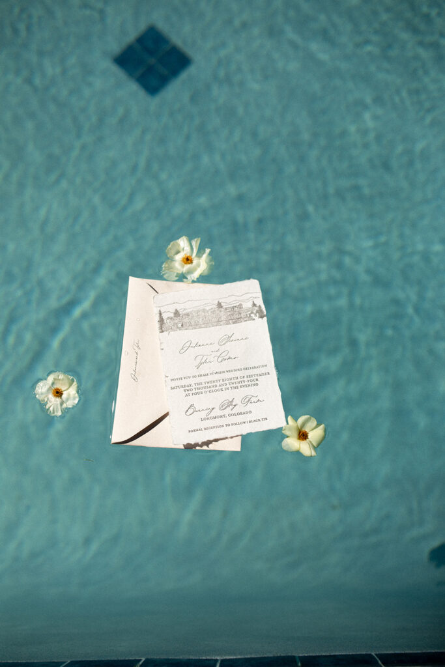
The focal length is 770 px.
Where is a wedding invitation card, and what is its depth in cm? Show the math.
Location: (217, 363)
Endpoints: (205, 286), (229, 436)
Apparent size = sqrt((229 - 205)^2 + (436 - 286)^2) = 152 px
Physical size ≈ 16.7 cm
Distance = focal length * physical size / apparent size = 770 * 16.7 / 152 = 84.6 cm
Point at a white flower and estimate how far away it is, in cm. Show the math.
Location: (186, 260)
Endpoints: (162, 265), (211, 257)
Apparent size = sqrt((211 - 162)^2 + (265 - 257)^2) = 50 px
Physical size ≈ 5.6 cm
Distance = focal length * physical size / apparent size = 770 * 5.6 / 50 = 86.2 cm
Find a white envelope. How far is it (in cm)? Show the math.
Location: (147, 376)
Endpoints: (137, 278), (156, 446)
Apparent size = sqrt((156 - 137)^2 + (446 - 278)^2) = 169 px
Physical size ≈ 18.7 cm
Distance = focal length * physical size / apparent size = 770 * 18.7 / 169 = 85.2 cm
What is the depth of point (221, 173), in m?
0.916
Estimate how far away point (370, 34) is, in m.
0.940
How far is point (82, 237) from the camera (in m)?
0.899
